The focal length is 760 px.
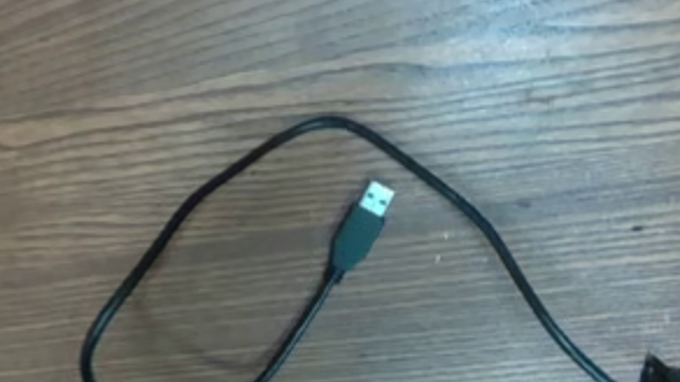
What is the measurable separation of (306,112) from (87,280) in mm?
131

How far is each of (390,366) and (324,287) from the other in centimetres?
4.6

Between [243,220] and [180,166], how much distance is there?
38 millimetres

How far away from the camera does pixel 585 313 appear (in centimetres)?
34.1

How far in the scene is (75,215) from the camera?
35.1cm

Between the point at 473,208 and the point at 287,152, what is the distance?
0.280 feet

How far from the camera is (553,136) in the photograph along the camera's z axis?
333mm

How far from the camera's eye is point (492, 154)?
33.6 centimetres

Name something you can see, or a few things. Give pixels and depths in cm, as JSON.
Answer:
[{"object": "little plug", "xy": [366, 206], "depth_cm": 33.2}]

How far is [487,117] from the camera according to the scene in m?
0.334

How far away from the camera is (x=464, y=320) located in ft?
1.130

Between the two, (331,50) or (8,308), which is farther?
(8,308)

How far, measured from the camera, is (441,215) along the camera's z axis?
340mm

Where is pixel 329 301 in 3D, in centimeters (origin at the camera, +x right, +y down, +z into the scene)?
(-0.6, 4.9, 34.7)

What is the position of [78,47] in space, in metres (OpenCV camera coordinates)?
(-0.123, -0.067, 0.342)

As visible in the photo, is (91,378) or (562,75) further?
(91,378)

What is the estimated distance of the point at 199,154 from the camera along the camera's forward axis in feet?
1.128
